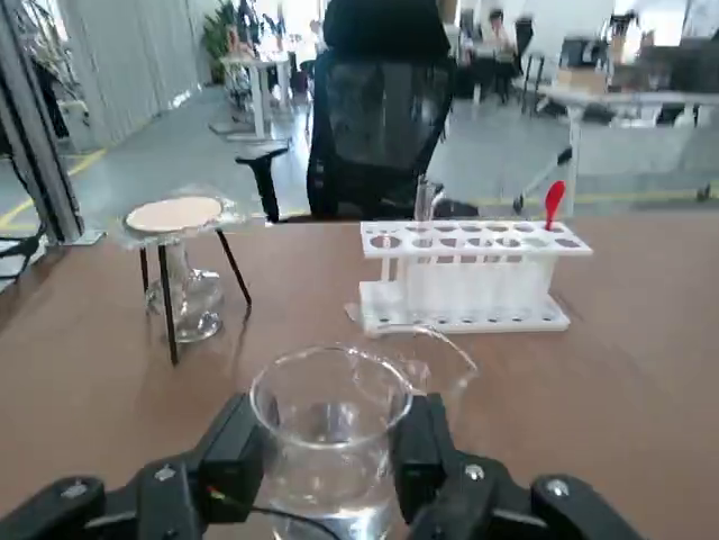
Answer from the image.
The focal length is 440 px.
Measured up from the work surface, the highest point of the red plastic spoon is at 13.6 centimeters.
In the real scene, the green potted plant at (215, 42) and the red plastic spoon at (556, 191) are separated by 623.7 centimeters, point to point.
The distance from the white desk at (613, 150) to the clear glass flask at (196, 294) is 249.4 centimeters.
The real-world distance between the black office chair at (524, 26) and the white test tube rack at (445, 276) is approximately 607.6 centimeters.
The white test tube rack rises 9.7 centimeters from the work surface.
